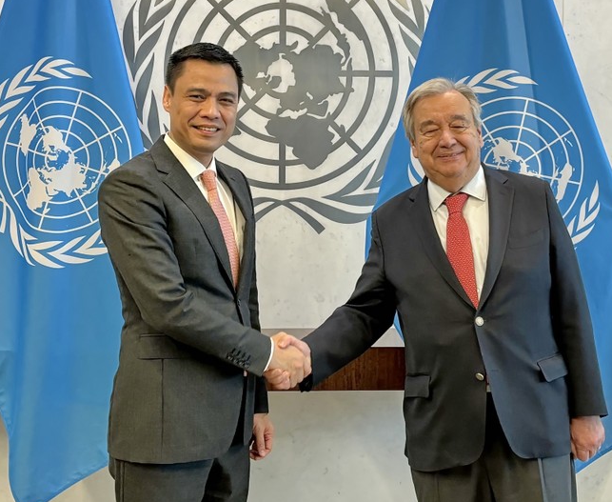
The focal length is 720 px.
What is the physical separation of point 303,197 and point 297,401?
801mm

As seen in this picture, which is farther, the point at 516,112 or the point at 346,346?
the point at 516,112

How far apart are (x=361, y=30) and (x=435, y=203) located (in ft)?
3.51

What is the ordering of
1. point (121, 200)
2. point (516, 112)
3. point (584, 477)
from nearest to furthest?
1. point (121, 200)
2. point (516, 112)
3. point (584, 477)

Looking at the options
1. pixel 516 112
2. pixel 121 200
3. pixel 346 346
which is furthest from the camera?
pixel 516 112

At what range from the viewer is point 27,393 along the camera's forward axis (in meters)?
2.28

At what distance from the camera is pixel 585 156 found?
2.31 meters

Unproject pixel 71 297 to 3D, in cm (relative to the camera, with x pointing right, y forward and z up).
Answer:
(-76, 236, -15)

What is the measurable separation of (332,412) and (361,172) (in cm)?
94

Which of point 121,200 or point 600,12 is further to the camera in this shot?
point 600,12

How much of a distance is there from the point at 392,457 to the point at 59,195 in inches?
62.1

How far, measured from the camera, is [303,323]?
2752mm

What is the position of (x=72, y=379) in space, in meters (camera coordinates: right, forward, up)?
(-0.74, 2.31, -0.41)

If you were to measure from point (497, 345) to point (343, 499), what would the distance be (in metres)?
1.41

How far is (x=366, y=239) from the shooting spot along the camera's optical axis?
2.44 metres

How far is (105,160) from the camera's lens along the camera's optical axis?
2343mm

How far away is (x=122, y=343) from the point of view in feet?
5.54

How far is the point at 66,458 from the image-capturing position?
7.51ft

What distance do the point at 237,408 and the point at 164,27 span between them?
1.59 meters

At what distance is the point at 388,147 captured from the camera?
8.81 feet

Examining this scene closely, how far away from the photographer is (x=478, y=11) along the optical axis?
2342 mm

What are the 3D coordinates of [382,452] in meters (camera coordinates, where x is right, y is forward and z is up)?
(0.30, 2.82, -0.79)

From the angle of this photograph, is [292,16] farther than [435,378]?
Yes
